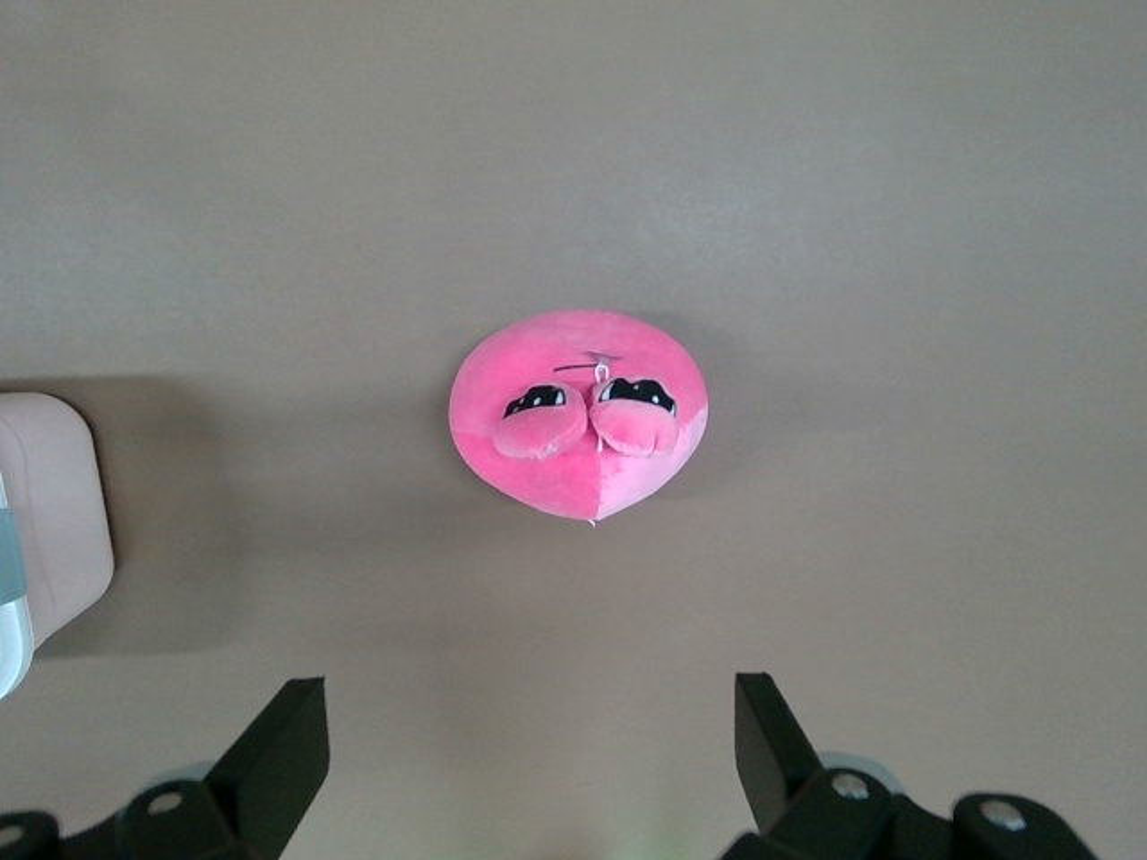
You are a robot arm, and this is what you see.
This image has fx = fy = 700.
1. If you measured straight from the toy at (577, 430) to the box at (45, 520) with a ruler, what would you get? A rough figure will do.
Estimated: 0.42 m.
2. Does the toy measure less than 0.1 m from side to side?
nope
3. Which lies at the greater depth: the toy or the box?
My answer is the box.
